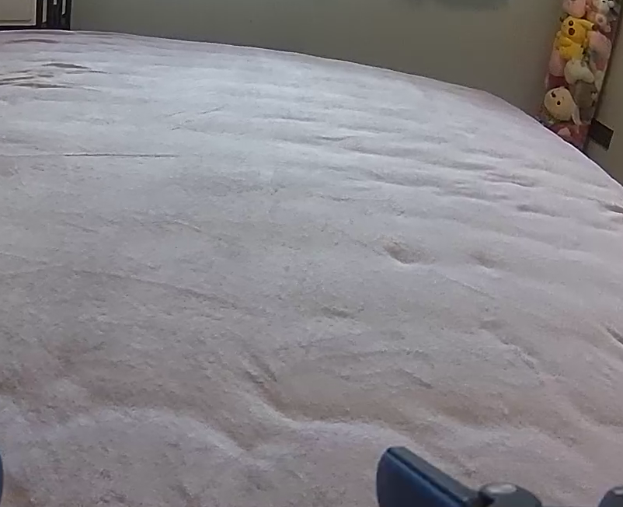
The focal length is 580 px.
Length of the straight line joining the surface at (294,393) and the surface at (536,55)?
~96.0 inches
How far do you reckon the surface at (395,13) is from the surface at (611,255)?
~70.0 inches
closest to cam between the surface at (395,13) and the surface at (611,255)?
The surface at (611,255)
Compare the depth of the surface at (536,55) and the surface at (294,393). Which is farther?
The surface at (536,55)
I'm wondering how far the surface at (538,142) is from the surface at (323,277).
~36.1 inches
Is the distance from the camera to the surface at (436,438) greater than the distance to the surface at (323,277)? True or false?
False
